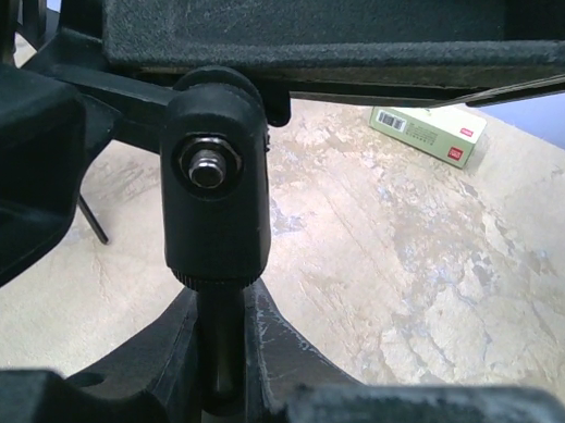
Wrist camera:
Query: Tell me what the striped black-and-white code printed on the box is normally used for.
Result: It is a barcode, normally scanned to identify a product.
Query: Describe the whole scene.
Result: A black joint with a shiny metal bolt end hangs in the foreground beneath a broad dark part, with more black parts along the left and bottom edges. Behind it is a pale, worn surface with patchy marks. A light green box with red marks and a barcode lies near the top right.
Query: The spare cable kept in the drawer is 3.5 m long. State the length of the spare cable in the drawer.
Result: 3.5 m
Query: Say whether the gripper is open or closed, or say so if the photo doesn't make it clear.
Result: The photo doesn't clearly show whether the gripper is open or closed.
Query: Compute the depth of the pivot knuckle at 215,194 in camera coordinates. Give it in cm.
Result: 8 cm
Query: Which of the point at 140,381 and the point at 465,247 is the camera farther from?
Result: the point at 465,247
